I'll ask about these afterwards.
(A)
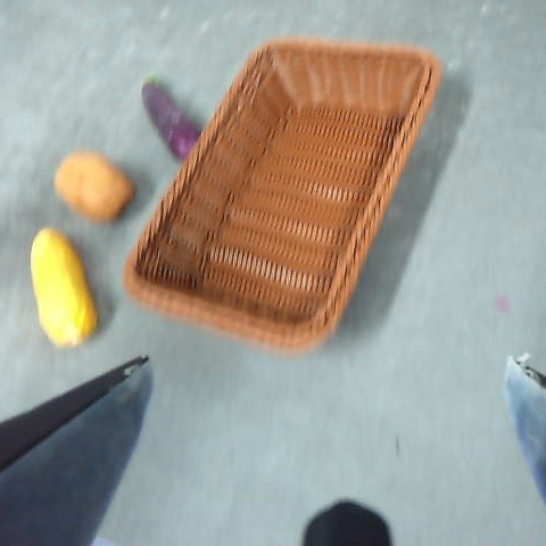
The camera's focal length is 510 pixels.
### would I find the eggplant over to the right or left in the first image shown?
left

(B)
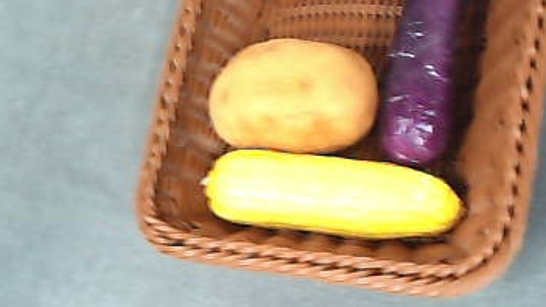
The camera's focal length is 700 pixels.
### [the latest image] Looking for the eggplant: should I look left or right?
right

